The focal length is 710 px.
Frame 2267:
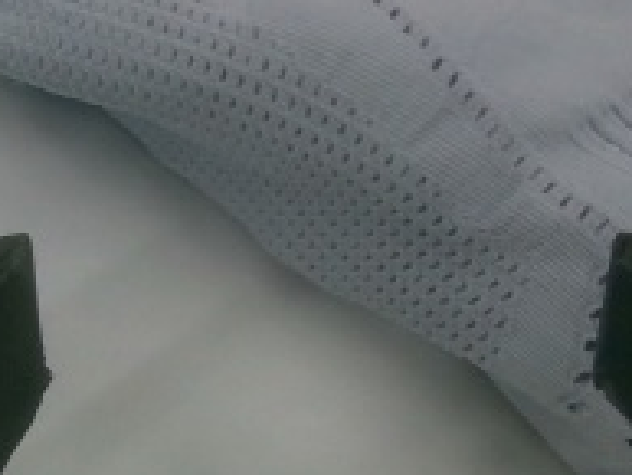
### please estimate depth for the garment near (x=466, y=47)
The depth is 13.4 centimetres.

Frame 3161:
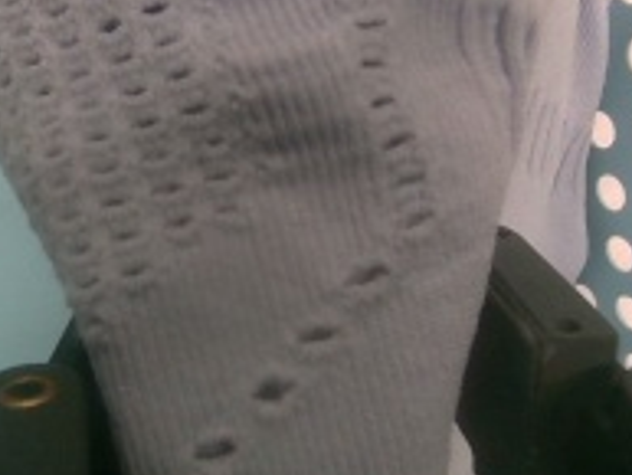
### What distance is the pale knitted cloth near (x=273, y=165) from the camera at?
It's roughly 7.1 centimetres from the lens.

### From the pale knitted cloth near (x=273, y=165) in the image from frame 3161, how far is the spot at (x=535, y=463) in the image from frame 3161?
roughly 4.3 centimetres

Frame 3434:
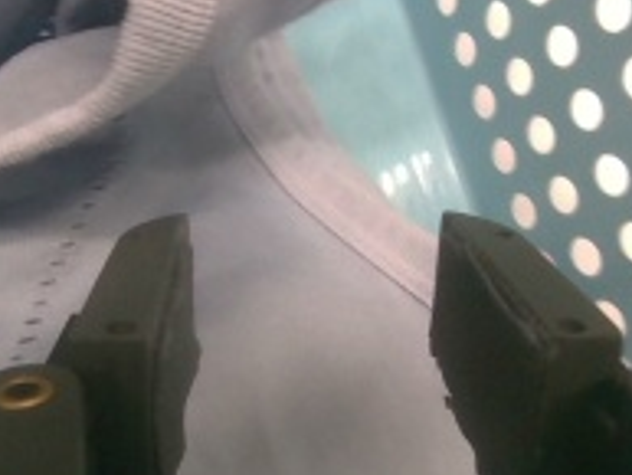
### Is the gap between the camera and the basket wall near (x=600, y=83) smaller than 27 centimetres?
yep

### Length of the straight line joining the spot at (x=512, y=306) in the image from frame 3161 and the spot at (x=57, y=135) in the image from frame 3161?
roughly 5.4 centimetres

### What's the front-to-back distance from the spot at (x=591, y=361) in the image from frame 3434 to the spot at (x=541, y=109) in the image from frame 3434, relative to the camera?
About 9.3 centimetres.

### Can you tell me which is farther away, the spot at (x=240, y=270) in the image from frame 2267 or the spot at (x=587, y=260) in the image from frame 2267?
The spot at (x=240, y=270) in the image from frame 2267 sits farther back.

